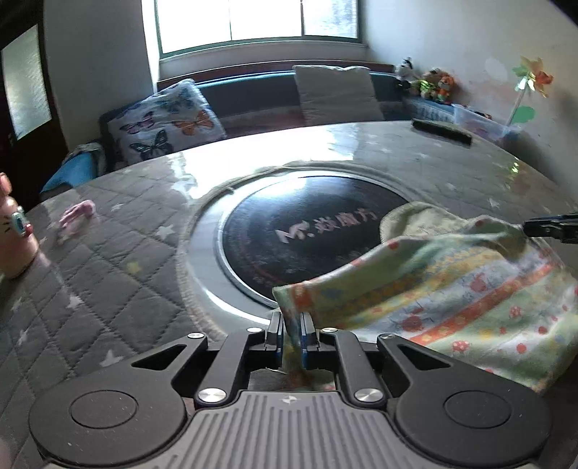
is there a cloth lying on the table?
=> yes, a striped, patterned cloth is bunched up on the right side.
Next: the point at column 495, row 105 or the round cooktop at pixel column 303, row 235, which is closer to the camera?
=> The round cooktop at pixel column 303, row 235, it seems.
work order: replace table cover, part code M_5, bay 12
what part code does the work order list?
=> part code M_5
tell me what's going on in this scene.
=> a black gripper is reaching over a table with a grey quilted-pattern cover and a round black plate set into it. a crumpled striped cloth lies on the right, partly over the round plate. behind the table there's a dark sofa with cushions under a bright window.
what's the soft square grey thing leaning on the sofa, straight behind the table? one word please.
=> cushion
